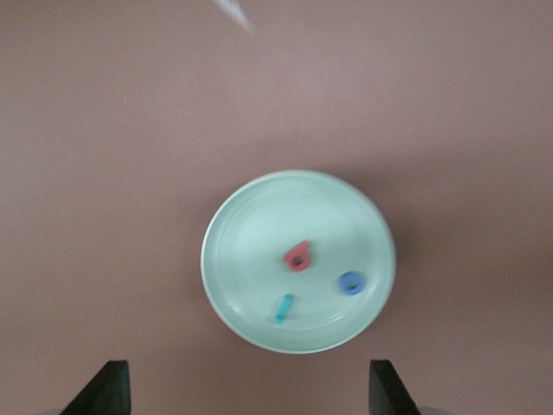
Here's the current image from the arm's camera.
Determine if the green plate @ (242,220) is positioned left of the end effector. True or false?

True.

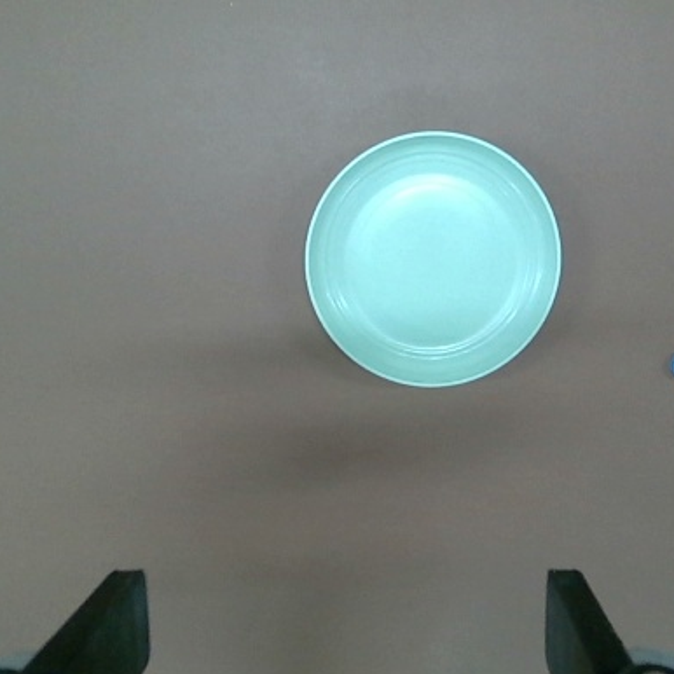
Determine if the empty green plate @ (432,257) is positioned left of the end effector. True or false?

False.

